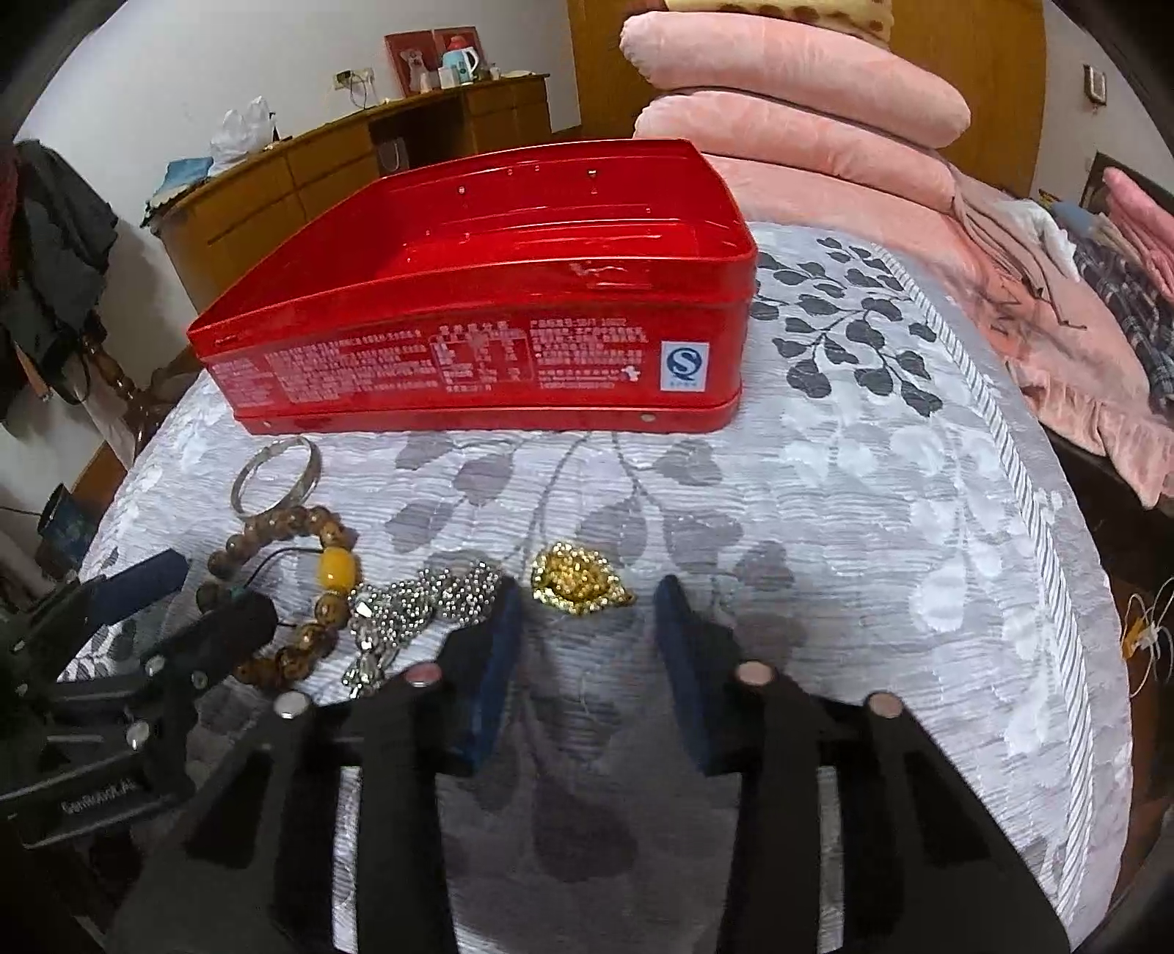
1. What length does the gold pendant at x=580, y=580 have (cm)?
3.2 cm
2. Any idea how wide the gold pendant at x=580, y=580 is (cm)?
2.0 cm
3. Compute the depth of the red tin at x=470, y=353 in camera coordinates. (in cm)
14.0 cm
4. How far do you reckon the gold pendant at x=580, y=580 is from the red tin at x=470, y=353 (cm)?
8.0 cm
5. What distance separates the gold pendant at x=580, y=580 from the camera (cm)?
12.4 cm
